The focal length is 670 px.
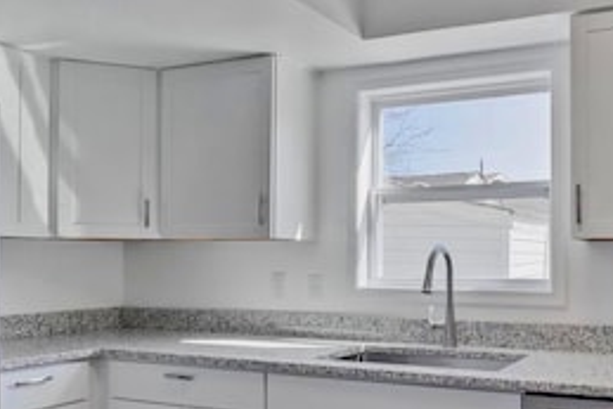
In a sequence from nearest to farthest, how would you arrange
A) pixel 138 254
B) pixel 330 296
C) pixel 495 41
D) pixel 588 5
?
pixel 588 5 < pixel 495 41 < pixel 330 296 < pixel 138 254

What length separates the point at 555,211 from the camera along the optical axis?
248 centimetres

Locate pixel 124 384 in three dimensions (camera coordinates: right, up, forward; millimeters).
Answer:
(-641, -676, 2676)

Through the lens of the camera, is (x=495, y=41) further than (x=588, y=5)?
Yes

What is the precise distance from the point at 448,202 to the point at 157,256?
1516 mm

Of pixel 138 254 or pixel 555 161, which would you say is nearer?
pixel 555 161

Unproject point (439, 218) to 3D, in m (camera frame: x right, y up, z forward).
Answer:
(0.58, -0.06, 2.82)

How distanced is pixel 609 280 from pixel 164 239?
196cm

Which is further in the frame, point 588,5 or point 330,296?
point 330,296

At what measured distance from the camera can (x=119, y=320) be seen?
3.58 m

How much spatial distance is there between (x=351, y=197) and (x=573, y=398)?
1.50 meters

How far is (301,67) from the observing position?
303 cm

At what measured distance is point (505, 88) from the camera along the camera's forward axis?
267cm

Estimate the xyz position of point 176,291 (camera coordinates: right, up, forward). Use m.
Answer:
(-0.59, -0.43, 3.46)

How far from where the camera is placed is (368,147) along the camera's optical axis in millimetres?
3010

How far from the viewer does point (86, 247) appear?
136 inches

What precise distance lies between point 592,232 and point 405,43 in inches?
40.9

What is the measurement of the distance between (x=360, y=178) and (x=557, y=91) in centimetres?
93

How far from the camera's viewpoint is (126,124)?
3.17m

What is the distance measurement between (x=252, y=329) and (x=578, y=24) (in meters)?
1.93

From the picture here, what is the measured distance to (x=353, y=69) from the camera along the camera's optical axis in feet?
9.99

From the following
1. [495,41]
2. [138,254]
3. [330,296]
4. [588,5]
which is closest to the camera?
[588,5]

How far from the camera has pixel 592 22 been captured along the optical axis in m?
2.13
